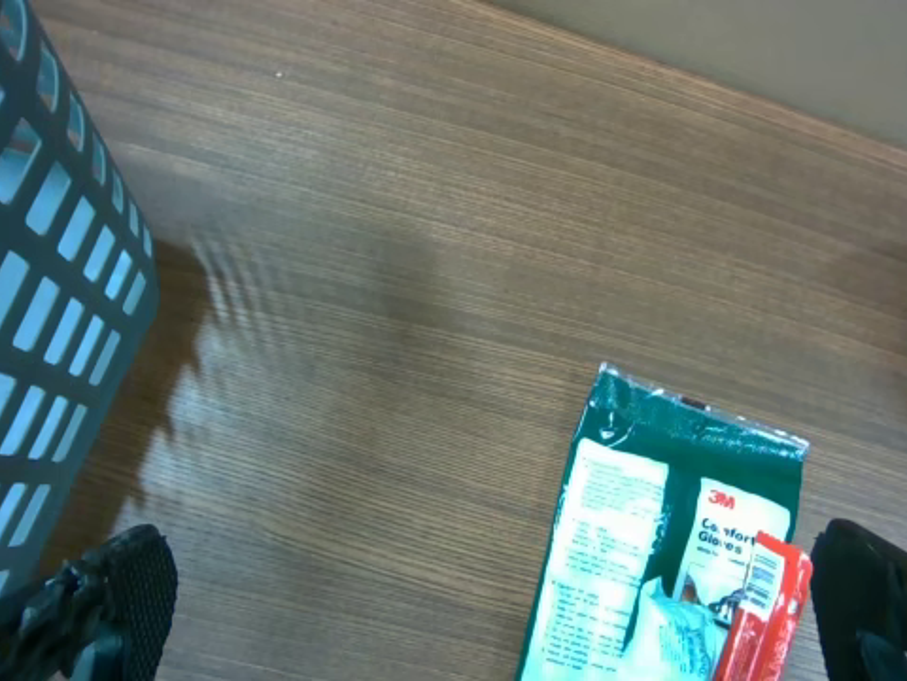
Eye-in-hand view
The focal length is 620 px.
Prompt: To nudge the green packet at (679, 483) with the gripper, which way should the gripper head, right or left, from the camera's view?
(A) left (B) right
Response: (B)

Prompt: Which side of the image, left or right, is nearer to the green packet at (679, 483)?
(A) right (B) left
Response: (A)

